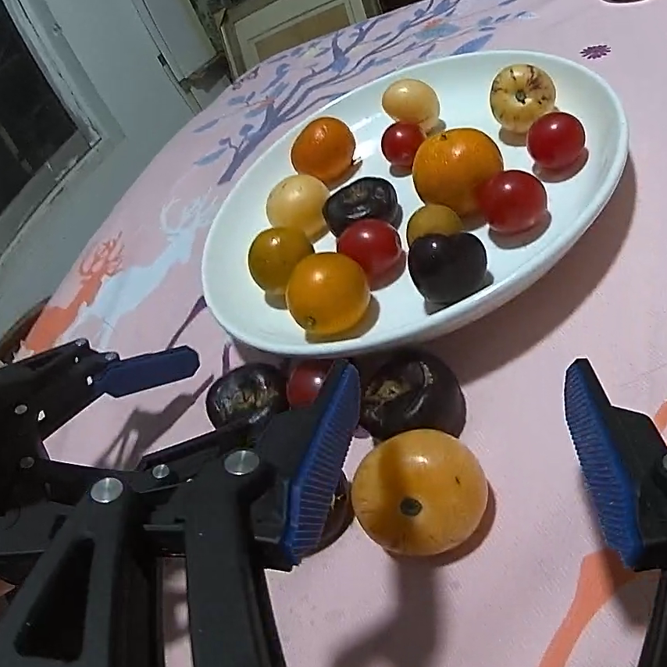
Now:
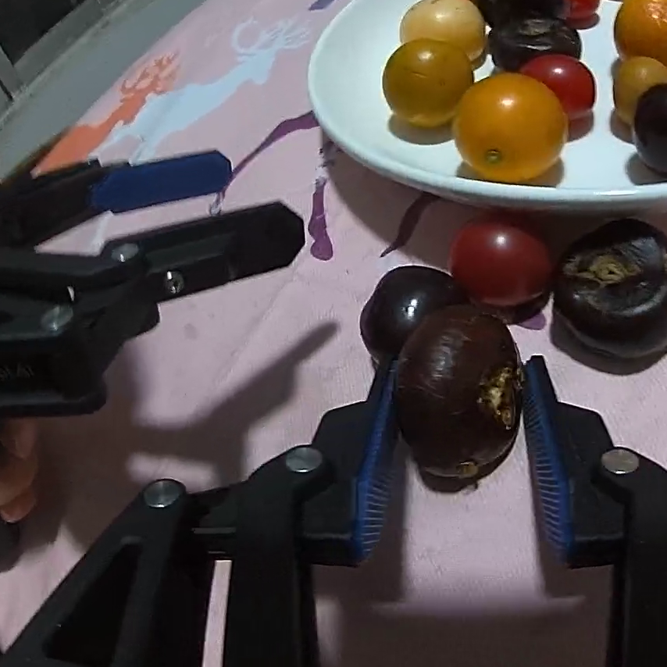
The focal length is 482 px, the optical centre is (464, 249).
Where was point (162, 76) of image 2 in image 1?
[110, 258]
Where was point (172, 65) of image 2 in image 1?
[117, 248]
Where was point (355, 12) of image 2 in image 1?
[237, 198]
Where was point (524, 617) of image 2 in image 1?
[368, 638]
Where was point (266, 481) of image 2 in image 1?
on the gripper
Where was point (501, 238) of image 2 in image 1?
[320, 380]
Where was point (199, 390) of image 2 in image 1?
hidden
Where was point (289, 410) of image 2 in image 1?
hidden
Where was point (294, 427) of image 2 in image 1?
hidden
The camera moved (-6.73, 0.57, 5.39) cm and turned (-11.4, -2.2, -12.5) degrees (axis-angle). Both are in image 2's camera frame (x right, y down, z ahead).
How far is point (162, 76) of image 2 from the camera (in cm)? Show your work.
Match in image 1: (110, 258)
Lens distortion: too large to triangulate
Depth by eye ≈ 34.2 cm
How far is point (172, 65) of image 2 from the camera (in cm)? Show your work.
Match in image 1: (117, 248)
Lens distortion: too large to triangulate
Depth by eye ≈ 35.1 cm
